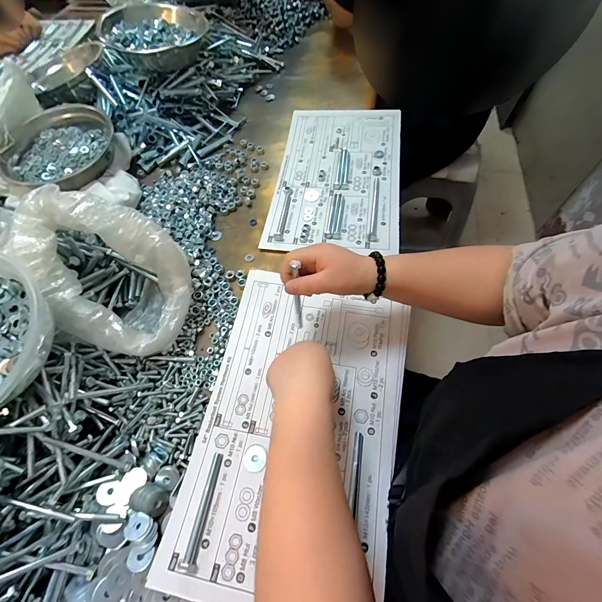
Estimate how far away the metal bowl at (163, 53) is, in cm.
68.7
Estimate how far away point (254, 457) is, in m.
0.37
